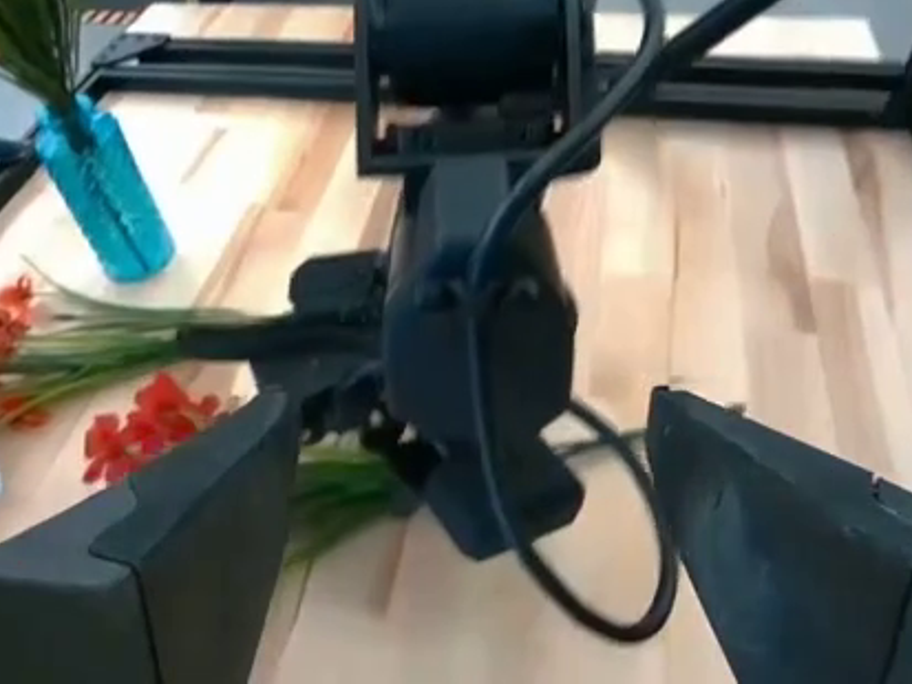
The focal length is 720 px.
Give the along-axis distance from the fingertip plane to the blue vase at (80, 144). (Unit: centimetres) About 36.0 centimetres.
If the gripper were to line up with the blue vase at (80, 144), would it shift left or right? The answer is left.
